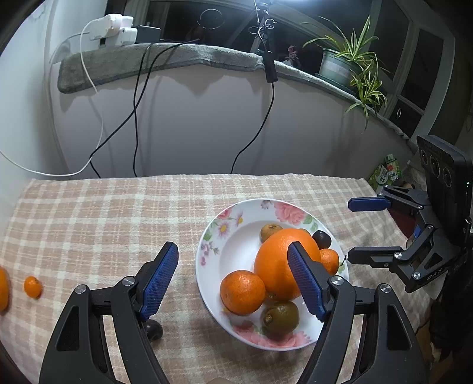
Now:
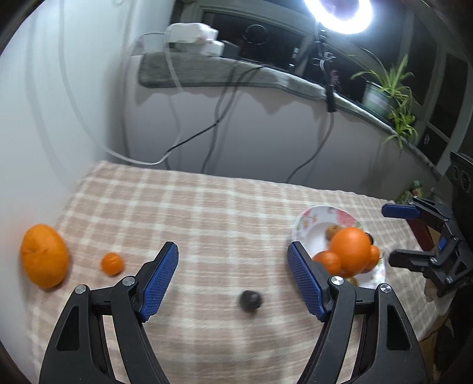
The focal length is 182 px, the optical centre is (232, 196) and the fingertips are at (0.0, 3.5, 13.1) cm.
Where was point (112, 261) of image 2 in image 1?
[31, 285]
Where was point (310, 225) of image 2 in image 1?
[234, 227]
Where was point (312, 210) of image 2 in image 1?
[235, 207]
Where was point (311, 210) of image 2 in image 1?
[234, 207]
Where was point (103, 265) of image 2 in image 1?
[25, 289]
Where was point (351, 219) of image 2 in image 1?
[299, 212]
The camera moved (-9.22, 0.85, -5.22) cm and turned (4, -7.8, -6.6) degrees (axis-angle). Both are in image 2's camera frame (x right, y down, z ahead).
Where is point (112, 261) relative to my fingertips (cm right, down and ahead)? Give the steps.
In image 1: (31, 285)
Lens distortion: too large to triangulate
Depth by eye: about 15.4 cm
Right of the camera: about -12.8 cm
Down from the camera: about 7.0 cm
Offset = (right, down, depth) - fingertips = (-12.8, 7.0, 15.4) - (0.0, 3.5, 13.1) = (-12.8, 3.5, 2.3) cm
Would the fingertips close on that exact spot? no
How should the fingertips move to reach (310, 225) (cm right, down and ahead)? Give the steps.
In image 1: (234, 227)
Lens distortion: too large to triangulate
Depth by eye: about 24.8 cm
Right of the camera: about 11.4 cm
Down from the camera: about 4.3 cm
Offset = (right, down, depth) - fingertips = (11.4, 4.3, 24.8) - (0.0, 3.5, 13.1) = (11.4, 0.8, 11.7) cm
Would the fingertips close on that exact spot? no
